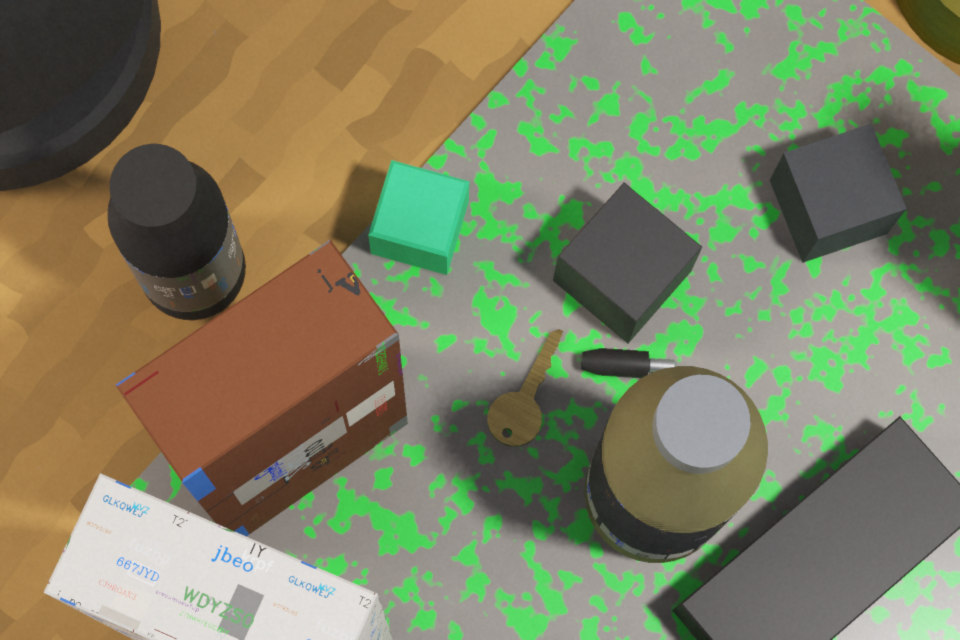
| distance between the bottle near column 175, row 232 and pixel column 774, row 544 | 25.1 cm |
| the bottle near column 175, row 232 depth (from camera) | 73.7 cm |
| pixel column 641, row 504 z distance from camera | 70.3 cm |
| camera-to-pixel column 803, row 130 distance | 85.1 cm |
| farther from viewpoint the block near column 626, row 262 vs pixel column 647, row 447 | The block near column 626, row 262 |
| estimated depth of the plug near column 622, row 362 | 81.7 cm |
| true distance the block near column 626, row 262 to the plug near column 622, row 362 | 4.4 cm |
